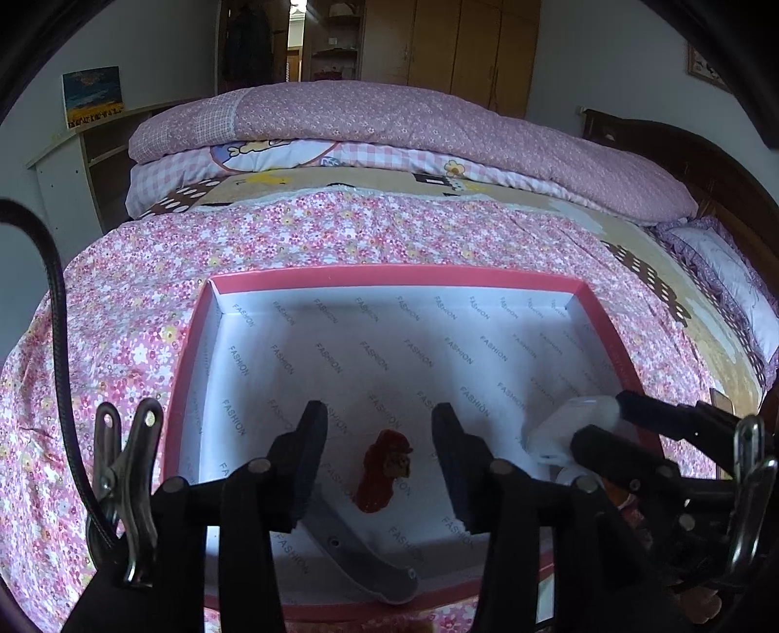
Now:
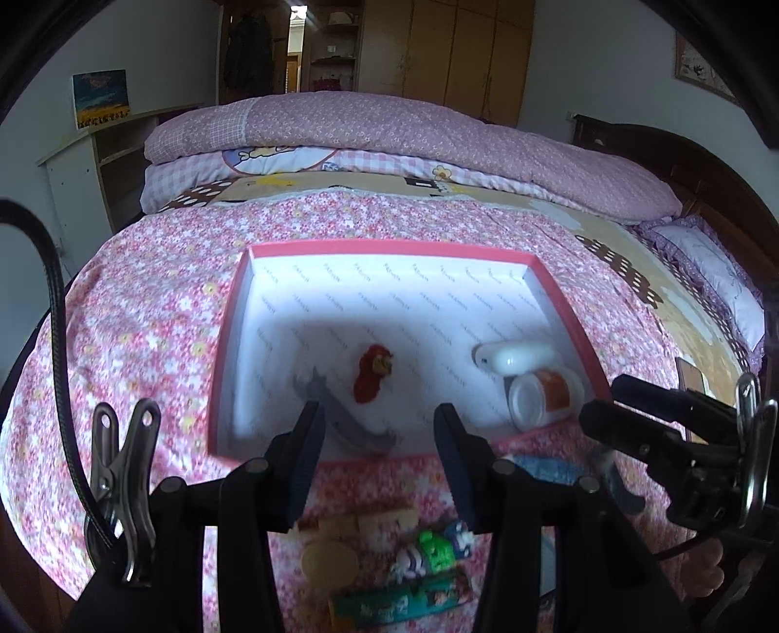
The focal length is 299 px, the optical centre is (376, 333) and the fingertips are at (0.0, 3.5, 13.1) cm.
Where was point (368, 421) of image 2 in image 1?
[377, 538]
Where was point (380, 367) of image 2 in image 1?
[395, 468]
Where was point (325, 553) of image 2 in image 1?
out of view
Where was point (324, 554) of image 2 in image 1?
out of view
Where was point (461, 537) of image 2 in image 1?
out of view
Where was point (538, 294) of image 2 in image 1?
[584, 330]
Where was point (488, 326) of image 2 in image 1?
[531, 383]
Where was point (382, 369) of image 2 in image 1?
[397, 471]
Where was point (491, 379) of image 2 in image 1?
[536, 463]
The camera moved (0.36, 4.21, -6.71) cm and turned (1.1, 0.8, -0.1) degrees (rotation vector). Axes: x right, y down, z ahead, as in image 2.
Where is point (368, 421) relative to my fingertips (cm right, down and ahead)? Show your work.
Match in image 1: (377, 538)
Lens distortion: too large to triangulate
Depth by eye ≈ 18.2 cm
Right of the camera ≈ -0.5 cm
Down from the camera ≈ 5.6 cm
Offset = (right, down, depth) - fingertips = (-0.5, 5.6, 18.2) - (0.0, 3.5, 13.1) = (-0.5, 2.1, 5.1) cm
Between the fingers? no
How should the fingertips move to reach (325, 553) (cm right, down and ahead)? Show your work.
Match in image 1: out of view, so can't triangulate
Depth by eye ≈ 12.5 cm
Right of the camera ≈ -2.7 cm
Down from the camera ≈ 11.6 cm
Offset = (right, down, depth) - fingertips = (-2.7, 11.6, 12.5) - (0.0, 3.5, 13.1) = (-2.7, 8.1, -0.6) cm
Between the fingers? no
